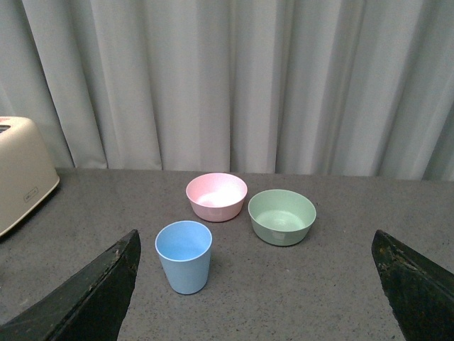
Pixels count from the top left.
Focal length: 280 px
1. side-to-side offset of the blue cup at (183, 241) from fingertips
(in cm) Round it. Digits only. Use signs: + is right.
-8
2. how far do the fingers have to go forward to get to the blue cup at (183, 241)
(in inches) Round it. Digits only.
10
